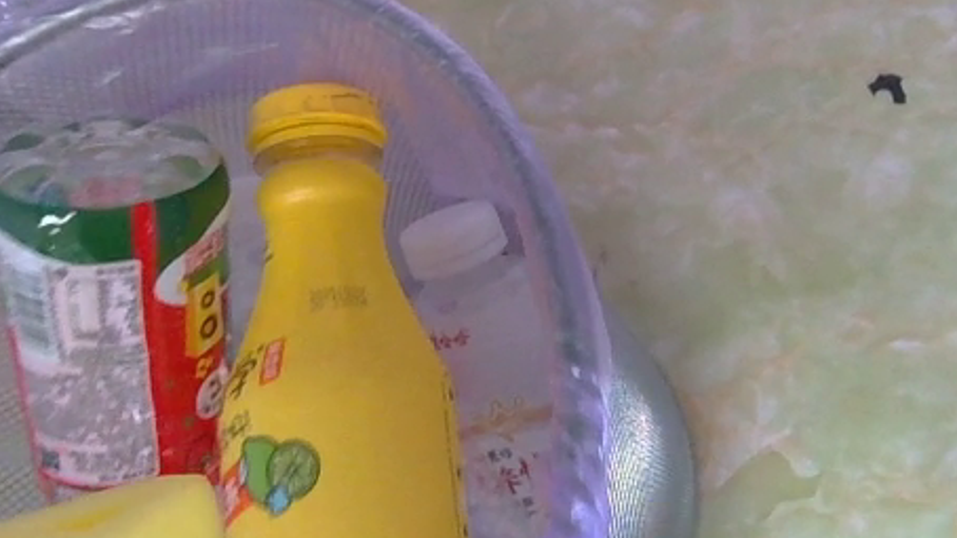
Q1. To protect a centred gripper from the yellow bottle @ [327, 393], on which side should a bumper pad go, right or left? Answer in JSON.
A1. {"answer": "left"}

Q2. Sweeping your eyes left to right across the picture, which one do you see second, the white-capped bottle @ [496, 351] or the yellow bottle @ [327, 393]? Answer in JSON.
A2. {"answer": "the white-capped bottle"}

